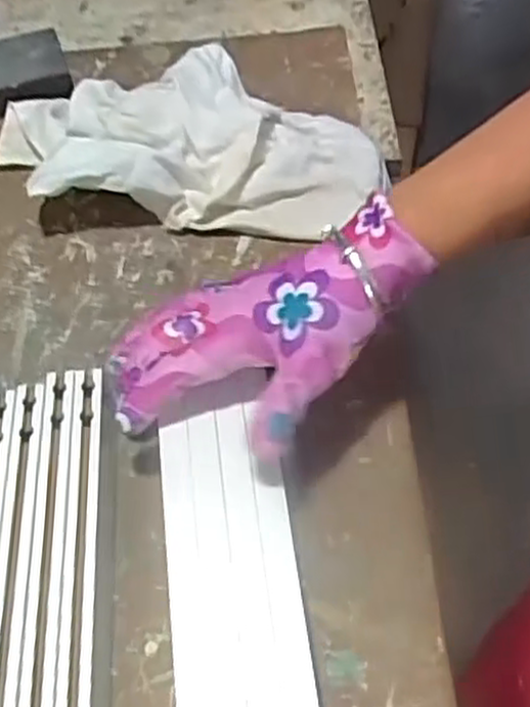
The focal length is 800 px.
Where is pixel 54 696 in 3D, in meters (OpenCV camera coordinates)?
(-0.103, 0.167, 0.384)

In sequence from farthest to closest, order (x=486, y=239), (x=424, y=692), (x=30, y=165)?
(x=30, y=165)
(x=486, y=239)
(x=424, y=692)

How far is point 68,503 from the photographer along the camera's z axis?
0.429 metres

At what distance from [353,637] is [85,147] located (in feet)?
1.226

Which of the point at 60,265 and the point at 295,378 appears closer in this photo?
the point at 295,378

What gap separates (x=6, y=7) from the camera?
827 millimetres

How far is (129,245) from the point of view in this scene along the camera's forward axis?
1.917ft

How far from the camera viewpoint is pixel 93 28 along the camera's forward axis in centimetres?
79.2

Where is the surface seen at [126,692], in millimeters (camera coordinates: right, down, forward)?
(-69, 167, 388)

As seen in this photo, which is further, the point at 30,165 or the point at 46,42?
the point at 46,42

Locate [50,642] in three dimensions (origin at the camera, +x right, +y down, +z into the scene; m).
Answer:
(-0.108, 0.145, 0.397)

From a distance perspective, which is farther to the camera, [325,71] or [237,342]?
[325,71]

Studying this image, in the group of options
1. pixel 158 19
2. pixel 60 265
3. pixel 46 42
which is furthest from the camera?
pixel 158 19

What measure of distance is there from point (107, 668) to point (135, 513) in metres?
0.086

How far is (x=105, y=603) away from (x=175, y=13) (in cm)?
60.7

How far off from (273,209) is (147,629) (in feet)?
0.999

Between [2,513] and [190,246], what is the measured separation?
24.2 cm

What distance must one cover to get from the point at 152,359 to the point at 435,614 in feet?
0.655

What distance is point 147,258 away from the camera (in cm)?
57.4

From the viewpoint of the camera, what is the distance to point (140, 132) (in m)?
0.574

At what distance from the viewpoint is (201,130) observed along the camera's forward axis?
1.919 ft

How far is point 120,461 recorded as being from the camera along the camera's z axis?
459 mm

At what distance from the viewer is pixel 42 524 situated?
42.2cm
